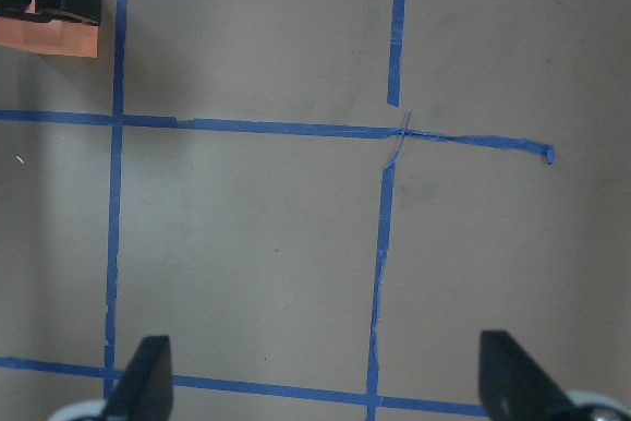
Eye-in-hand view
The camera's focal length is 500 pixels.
Prompt: Alignment to the orange block, two components please: lateral and vertical. [mm] A rough figure will do. Return JSON. Use signs: + is right and up.
Response: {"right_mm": -193, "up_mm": 135}

Prompt: How much reach is still needed along the approach axis to get level with the orange block? [mm] A rough figure will do. Return JSON.
Response: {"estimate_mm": 270}

